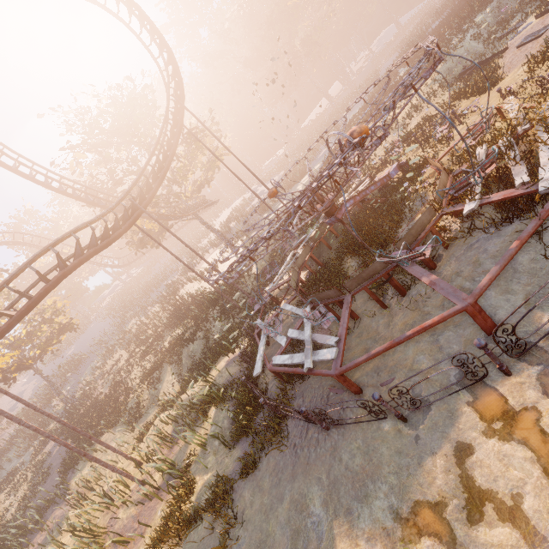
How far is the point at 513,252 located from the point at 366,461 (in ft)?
16.0

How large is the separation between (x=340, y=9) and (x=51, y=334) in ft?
291

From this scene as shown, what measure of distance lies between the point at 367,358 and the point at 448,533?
287 centimetres

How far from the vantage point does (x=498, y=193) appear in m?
6.36

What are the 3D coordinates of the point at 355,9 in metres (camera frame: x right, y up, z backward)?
(20.73, 67.88, -70.19)

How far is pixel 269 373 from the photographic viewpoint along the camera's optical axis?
10453mm

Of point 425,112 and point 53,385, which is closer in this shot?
point 425,112

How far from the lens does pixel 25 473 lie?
78.6ft

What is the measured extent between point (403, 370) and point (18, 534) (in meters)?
24.1

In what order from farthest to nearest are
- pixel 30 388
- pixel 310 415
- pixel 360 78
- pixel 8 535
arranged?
pixel 360 78, pixel 30 388, pixel 8 535, pixel 310 415

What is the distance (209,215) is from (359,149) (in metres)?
65.2

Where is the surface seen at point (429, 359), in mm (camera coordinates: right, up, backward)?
(3347, -1845, -5934)

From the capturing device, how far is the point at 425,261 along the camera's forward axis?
7684mm

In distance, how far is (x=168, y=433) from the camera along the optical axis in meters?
13.6

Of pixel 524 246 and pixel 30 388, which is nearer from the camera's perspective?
pixel 524 246

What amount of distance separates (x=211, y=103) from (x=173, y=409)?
184ft

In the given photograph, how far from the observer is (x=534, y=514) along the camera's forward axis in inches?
135

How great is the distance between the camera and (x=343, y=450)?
6.02 metres

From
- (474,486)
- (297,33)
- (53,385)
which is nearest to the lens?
(474,486)

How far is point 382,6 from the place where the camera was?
223 feet

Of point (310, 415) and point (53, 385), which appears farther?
point (53, 385)

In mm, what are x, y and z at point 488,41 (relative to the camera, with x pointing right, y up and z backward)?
(13913, 15139, -17844)

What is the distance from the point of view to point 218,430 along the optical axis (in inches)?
429
